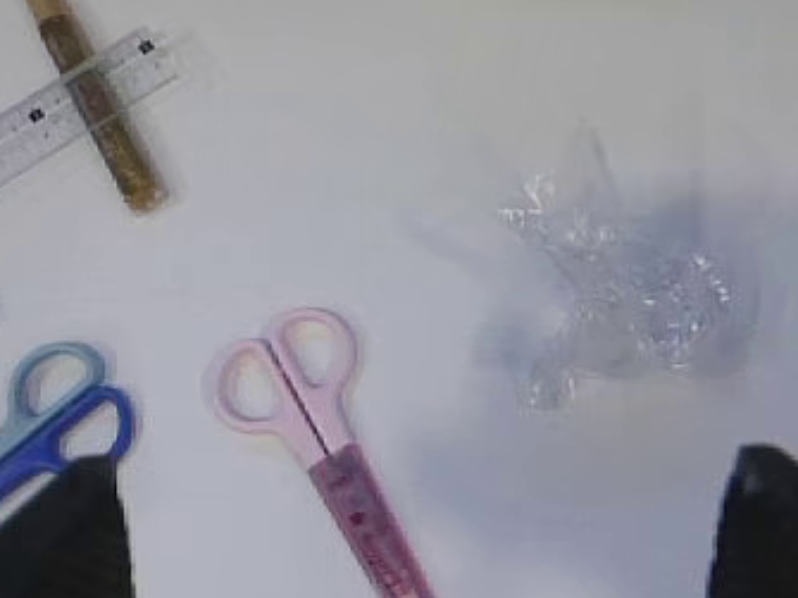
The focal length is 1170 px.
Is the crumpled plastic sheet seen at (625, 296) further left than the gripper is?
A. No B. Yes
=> A
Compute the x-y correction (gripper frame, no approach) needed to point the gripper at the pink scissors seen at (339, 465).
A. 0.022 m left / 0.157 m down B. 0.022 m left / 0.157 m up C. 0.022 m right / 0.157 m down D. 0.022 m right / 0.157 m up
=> A
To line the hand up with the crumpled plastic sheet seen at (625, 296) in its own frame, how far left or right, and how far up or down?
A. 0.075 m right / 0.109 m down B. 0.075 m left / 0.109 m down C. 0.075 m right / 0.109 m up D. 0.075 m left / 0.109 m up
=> A
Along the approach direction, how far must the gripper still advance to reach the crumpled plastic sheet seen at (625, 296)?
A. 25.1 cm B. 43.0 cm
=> A
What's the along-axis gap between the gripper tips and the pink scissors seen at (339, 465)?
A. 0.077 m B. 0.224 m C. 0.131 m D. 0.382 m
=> B
